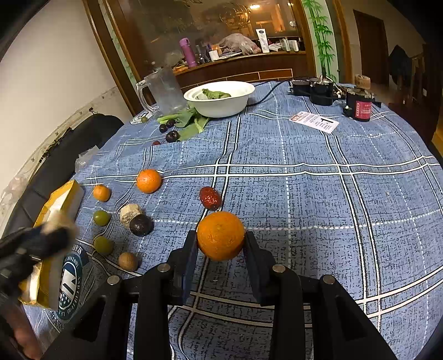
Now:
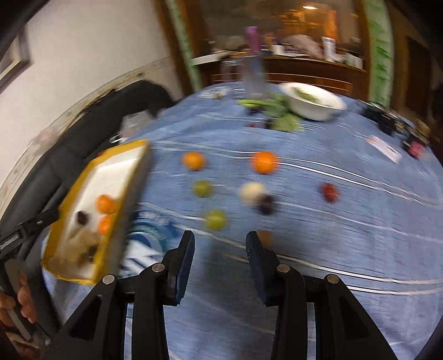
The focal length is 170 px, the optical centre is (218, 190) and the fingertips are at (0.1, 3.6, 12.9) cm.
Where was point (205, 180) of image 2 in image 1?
[101, 210]
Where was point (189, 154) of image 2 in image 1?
[96, 188]
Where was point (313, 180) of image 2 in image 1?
[195, 187]
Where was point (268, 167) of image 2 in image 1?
[148, 186]
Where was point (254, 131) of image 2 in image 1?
[152, 150]
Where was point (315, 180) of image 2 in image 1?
[197, 186]
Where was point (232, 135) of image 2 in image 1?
[135, 158]
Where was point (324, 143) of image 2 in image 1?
[223, 139]
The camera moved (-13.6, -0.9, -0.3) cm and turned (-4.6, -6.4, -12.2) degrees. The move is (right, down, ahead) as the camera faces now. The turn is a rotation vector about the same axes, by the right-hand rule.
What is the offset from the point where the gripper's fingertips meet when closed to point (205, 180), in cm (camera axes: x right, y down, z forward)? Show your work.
In image 1: (101, 210)
Lens distortion: too large to triangulate
Estimated depth ~ 23.6 cm
Right of the camera = (x - centre x) * depth / focal length = (205 - 218) * 23.6 / 170 = -1.8 cm
Down from the camera = (y - centre y) * depth / focal length = (180 - 190) * 23.6 / 170 = -1.4 cm
Offset = (right, down, depth) - fingertips = (-1.8, -1.4, 23.6) - (0.1, 3.6, 12.9) = (-1.9, -5.0, 10.7) cm
Would closing now pinch that exact spot? no
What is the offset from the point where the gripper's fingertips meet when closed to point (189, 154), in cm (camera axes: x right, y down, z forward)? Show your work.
In image 1: (96, 188)
Lens distortion: too large to triangulate
Estimated depth ~ 26.6 cm
Right of the camera ~ -4.7 cm
Down from the camera ~ -5.8 cm
Offset = (right, down, depth) - fingertips = (-4.7, -5.8, 26.6) - (0.1, 3.6, 12.9) = (-4.8, -9.4, 13.7) cm
Would closing now pinch that exact spot? no
